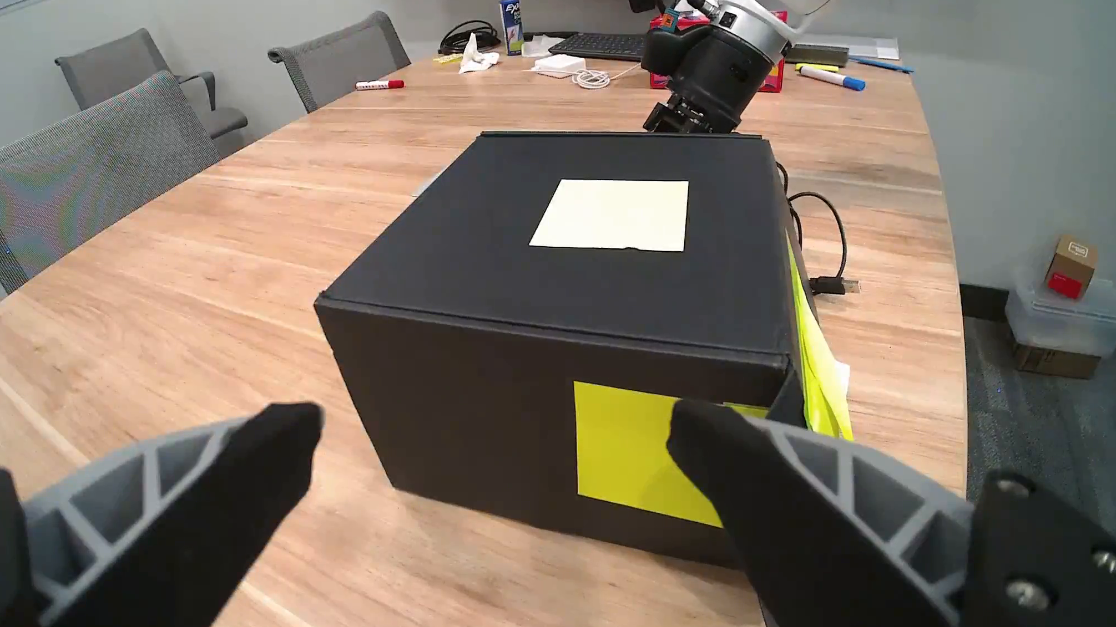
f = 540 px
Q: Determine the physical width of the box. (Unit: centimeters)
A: 20.8 cm
